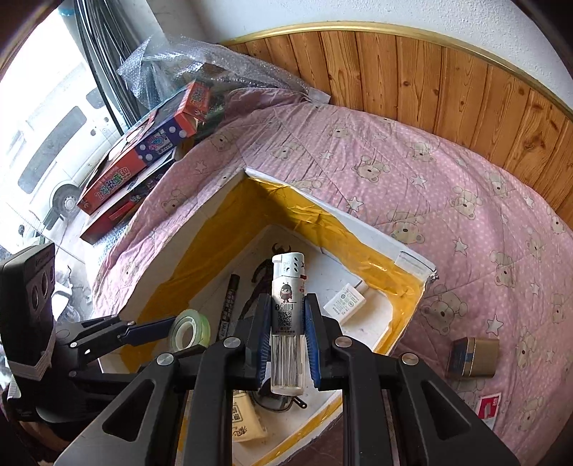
Quick one: depth of the lighter at <287, 323>?
The camera is 11.3 cm from the lighter at <287, 323>.
Give an estimate of the distance between the lighter at <287, 323> and the spot at pixel <281, 99>.
I'd say 59.2 cm.
Does the camera see the spot at pixel <337, 255> at a greater distance than the spot at pixel <322, 171>?
No.
Give the 3D distance separating the spot at pixel <318, 189> and the spot at pixel <336, 188>.
Approximately 3.0 cm.
whether the spot at pixel <107, 325> is farther from the viewer than the spot at pixel <336, 188>
No.
